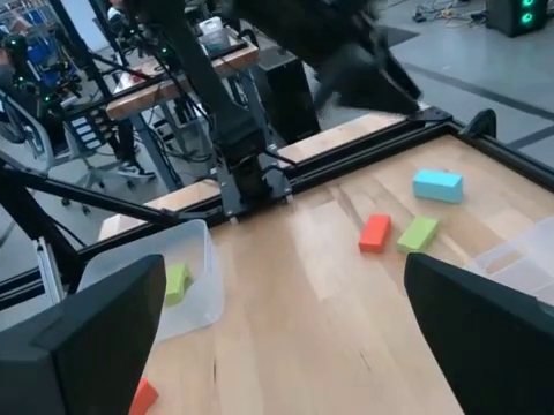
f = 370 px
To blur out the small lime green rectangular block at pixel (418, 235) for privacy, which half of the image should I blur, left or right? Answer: right
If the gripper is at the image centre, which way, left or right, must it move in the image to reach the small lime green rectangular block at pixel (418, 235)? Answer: right
